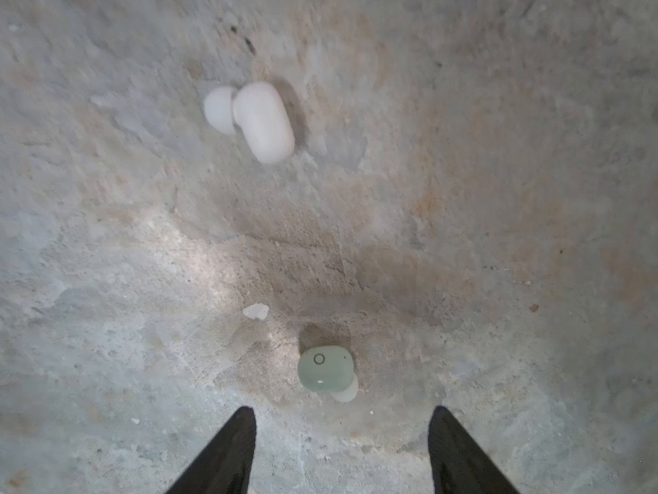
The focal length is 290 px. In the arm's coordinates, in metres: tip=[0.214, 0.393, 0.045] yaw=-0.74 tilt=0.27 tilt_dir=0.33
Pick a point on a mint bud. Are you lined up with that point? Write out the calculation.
Mint bud: pixel (325, 370)
Where the gripper would land: (332, 373)
Gap right in the image: about -0.003 m
Gap up in the image: about 0.002 m
Image right, in the arm's axes = (cos(yaw), sin(yaw)) = (cos(-0.74), sin(-0.74)) = (0.738, -0.674)
Image up, in the arm's axes = (-sin(yaw), cos(yaw)) = (0.674, 0.738)
Move = gap right * image right + gap up * image up = -0.003 * (0.738, -0.674) + 0.002 * (0.674, 0.738) = (-0.001, 0.003) m
New position = tip + move = (0.214, 0.393) + (-0.001, 0.003) = (0.213, 0.396) m
Distance to move = sqrt((-0.001)^2 + 0.003^2) = 0.003 m
Lined up (within 0.02 m)? 0.003 < 0.02, so yes
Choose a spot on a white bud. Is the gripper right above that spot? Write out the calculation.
White bud: pixel (261, 120)
Where the gripper would land: (332, 373)
Gap right in the image: about -0.022 m
Gap up in the image: about 0.087 m
Image right, in the arm's axes = (cos(yaw), sin(yaw)) = (cos(-0.74), sin(-0.74)) = (0.738, -0.674)
Image up, in the arm's axes = (-sin(yaw), cos(yaw)) = (0.674, 0.738)
Move = gap right * image right + gap up * image up = -0.022 * (0.738, -0.674) + 0.087 * (0.674, 0.738) = (0.042, 0.079) m
New position = tip + move = (0.214, 0.393) + (0.042, 0.079) = (0.256, 0.472) m
Distance to move = sqrt(0.042^2 + 0.079^2) = 0.089 m
Lined up (within 0.02 m)? 0.089 >= 0.02, so no
